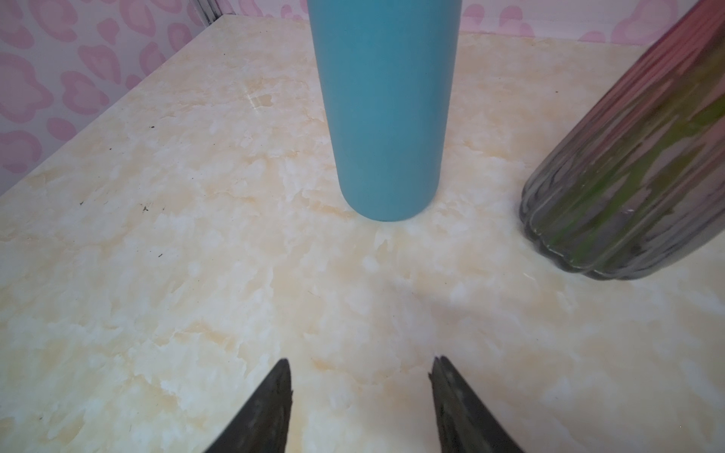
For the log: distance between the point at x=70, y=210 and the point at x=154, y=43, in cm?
Estimated: 39.8 cm.
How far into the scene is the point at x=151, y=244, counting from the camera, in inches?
The point at x=151, y=244 sits about 10.7 in away.
